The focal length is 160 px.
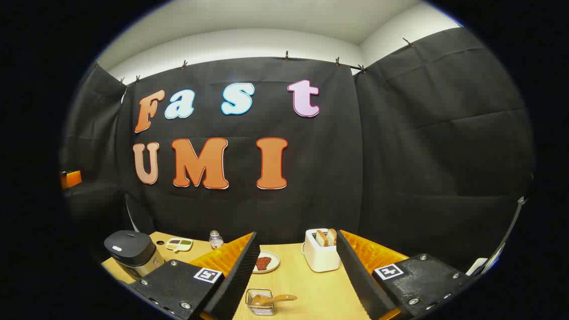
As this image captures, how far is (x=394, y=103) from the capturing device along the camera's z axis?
0.666m

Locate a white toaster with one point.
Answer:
[322, 254]

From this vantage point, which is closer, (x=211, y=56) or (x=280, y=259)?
(x=280, y=259)

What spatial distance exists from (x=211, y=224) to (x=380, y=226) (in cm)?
96.3

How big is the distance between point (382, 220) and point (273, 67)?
3.985ft

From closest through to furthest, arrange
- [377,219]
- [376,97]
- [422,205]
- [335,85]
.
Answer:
[422,205], [377,219], [376,97], [335,85]

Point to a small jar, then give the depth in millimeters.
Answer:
(216,239), 568 millimeters

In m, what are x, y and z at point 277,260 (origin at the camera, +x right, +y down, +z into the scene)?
(-0.041, 0.523, 0.598)

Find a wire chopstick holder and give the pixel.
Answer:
(261, 302)

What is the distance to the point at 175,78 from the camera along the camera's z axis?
0.798 metres

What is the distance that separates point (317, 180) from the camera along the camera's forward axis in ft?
2.851

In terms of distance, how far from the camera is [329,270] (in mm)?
478

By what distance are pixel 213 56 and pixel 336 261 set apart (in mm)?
1569

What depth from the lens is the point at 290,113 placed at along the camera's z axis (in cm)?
86.3

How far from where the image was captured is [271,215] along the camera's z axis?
836 mm

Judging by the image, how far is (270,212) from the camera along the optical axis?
2.746ft

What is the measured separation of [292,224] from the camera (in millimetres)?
845

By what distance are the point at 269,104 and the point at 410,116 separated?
759mm

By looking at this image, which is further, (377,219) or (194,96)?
(194,96)

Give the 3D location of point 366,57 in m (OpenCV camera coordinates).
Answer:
(0.903, -1.336, 1.268)

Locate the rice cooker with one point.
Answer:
(132,253)
